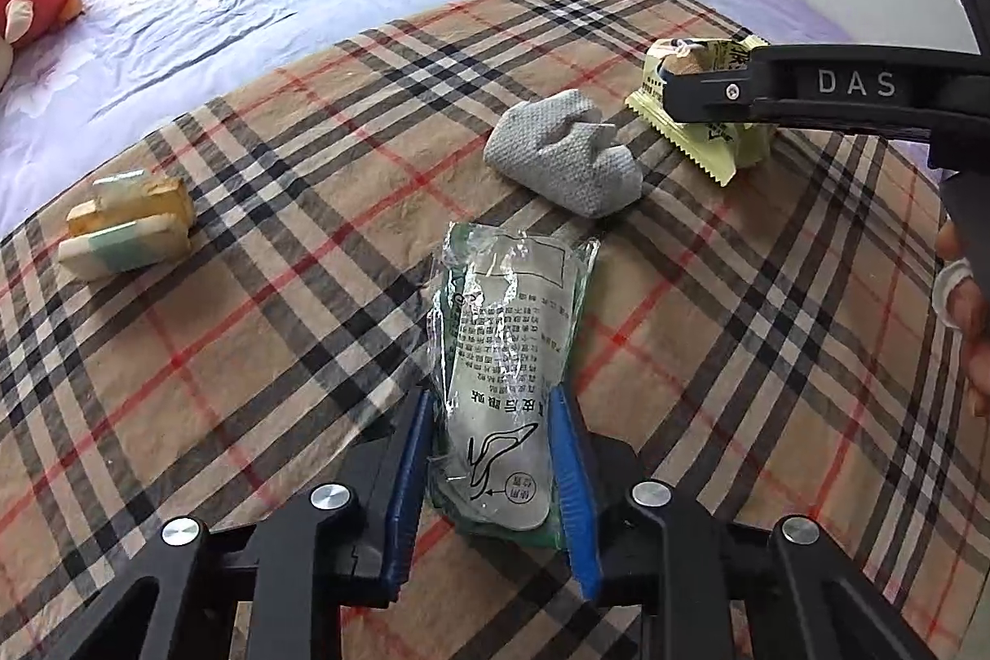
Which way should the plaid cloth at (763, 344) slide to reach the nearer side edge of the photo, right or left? right
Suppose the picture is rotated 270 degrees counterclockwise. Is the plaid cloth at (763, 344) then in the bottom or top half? bottom
